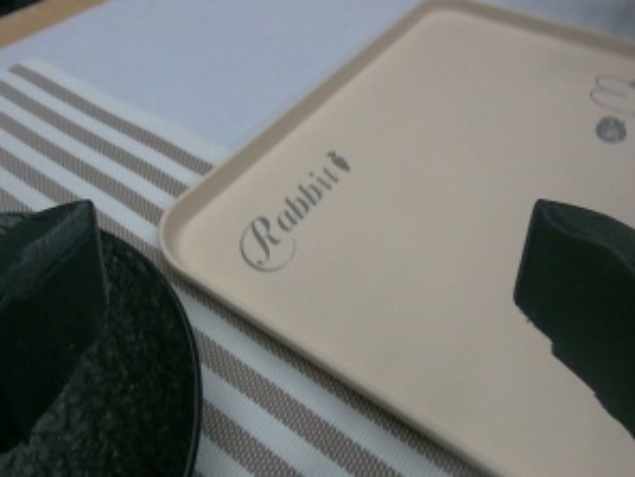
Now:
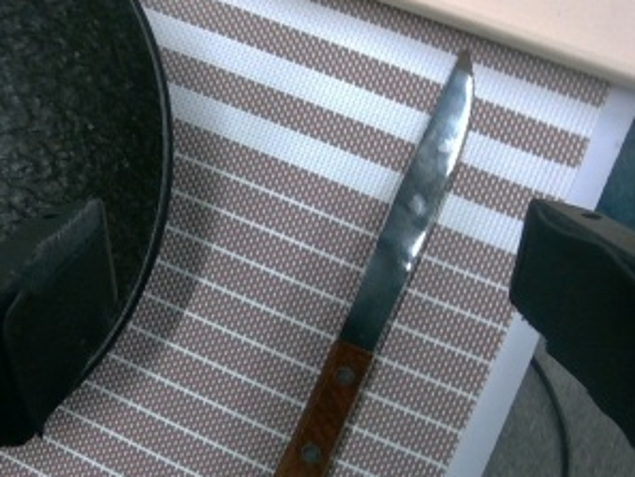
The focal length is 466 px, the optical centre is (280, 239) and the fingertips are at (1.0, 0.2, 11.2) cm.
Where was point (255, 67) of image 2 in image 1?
[285, 447]
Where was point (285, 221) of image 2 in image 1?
out of view
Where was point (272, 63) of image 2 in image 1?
[304, 449]
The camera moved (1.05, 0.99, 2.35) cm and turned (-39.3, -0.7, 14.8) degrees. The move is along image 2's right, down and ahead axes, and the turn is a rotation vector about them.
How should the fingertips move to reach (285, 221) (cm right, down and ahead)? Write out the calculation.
In image 1: out of view, so can't triangulate
Estimated depth ≈ 16.3 cm
Right of the camera = (x - centre x) · depth / focal length = (285 - 280) · 16.3 / 466 = 0.2 cm
Down from the camera = (y - centre y) · depth / focal length = (221 - 239) · 16.3 / 466 = -0.6 cm
From the fingertips = (right, down, depth) - fingertips = (0.2, -0.6, 16.3) - (1.0, 0.2, 11.2) = (-0.8, -0.8, 5.1) cm
Between the fingers? no
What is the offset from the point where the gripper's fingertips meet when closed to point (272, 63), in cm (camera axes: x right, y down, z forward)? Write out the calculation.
In image 1: (304, 449)
Lens distortion: too large to triangulate
Estimated depth ≈ 16.6 cm
Right of the camera = (x - centre x) · depth / focal length = (272 - 280) · 16.6 / 466 = -0.3 cm
Down from the camera = (y - centre y) · depth / focal length = (63 - 239) · 16.6 / 466 = -6.3 cm
From the fingertips = (right, down, depth) - fingertips = (-0.3, -6.3, 16.6) - (1.0, 0.2, 11.2) = (-1.3, -6.5, 5.4) cm
Between the fingers? no
